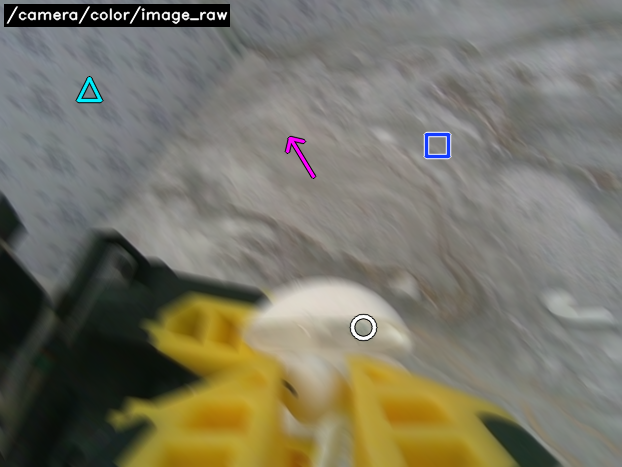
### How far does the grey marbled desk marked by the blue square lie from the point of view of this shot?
35.0 centimeters

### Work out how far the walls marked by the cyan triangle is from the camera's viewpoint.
60.7 centimeters

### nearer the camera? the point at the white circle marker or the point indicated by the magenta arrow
the point at the white circle marker

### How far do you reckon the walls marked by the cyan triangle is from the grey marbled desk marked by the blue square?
56.3 centimeters

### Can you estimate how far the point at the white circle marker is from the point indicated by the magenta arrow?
41.0 centimeters

